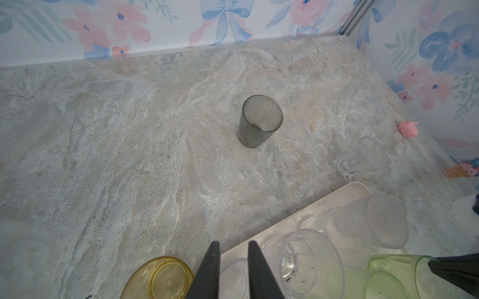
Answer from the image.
[request] sideways offset the tray at (355, 191) vs gripper
[reply] right: 26.0 centimeters
[request] If the gripper moves 40 centimeters in the direction it points, is it still short of the tray at (355, 191), or not?
[reply] no
